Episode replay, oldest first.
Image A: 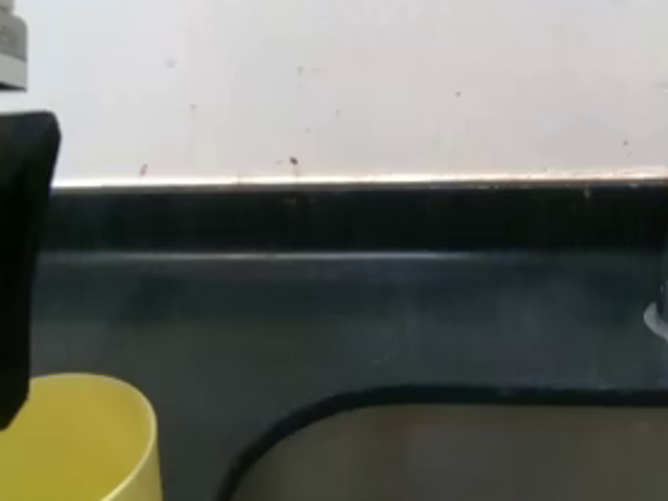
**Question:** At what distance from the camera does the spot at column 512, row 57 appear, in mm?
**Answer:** 445

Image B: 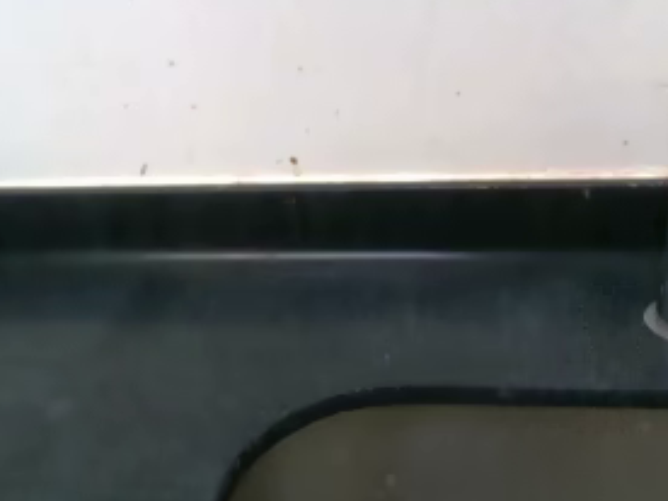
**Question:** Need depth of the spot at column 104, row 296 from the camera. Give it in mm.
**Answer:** 454

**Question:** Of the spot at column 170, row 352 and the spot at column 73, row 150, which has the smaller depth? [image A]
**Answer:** spot at column 170, row 352

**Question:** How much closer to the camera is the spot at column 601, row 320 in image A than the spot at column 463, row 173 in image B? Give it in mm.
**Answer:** 80

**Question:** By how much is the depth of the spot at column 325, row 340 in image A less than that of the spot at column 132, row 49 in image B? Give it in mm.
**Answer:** 68

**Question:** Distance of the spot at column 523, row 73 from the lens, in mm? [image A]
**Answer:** 448

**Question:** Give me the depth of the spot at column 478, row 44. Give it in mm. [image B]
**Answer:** 444

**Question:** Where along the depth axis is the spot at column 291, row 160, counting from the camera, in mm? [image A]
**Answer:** 483

